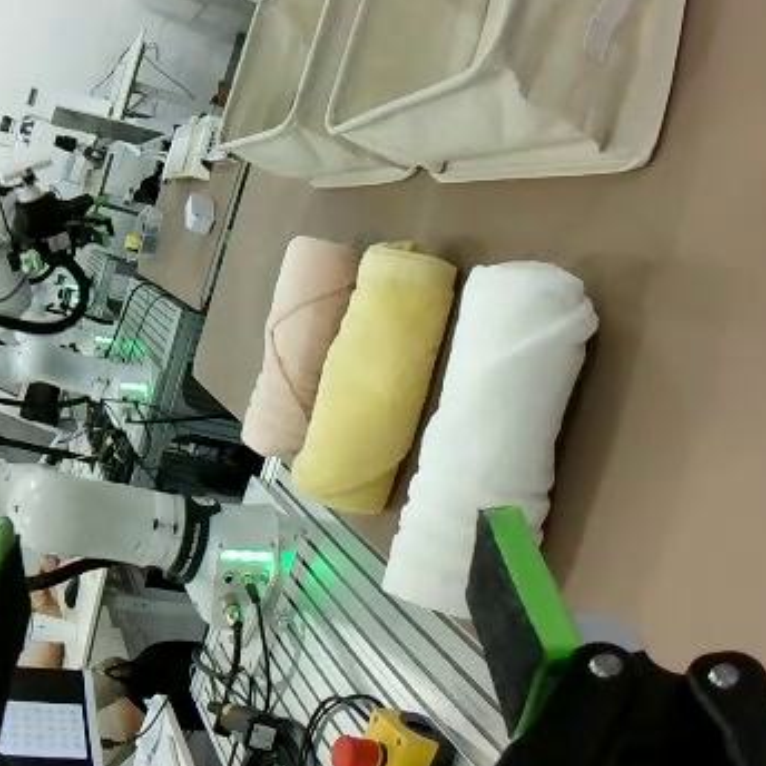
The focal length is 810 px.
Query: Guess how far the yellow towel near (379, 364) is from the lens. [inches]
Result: 24.2
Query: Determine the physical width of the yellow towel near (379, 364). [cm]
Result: 8.6
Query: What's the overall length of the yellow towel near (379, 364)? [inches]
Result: 8.4
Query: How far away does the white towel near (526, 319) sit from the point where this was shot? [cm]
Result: 44.2
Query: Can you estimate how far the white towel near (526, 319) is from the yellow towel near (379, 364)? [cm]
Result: 18.7
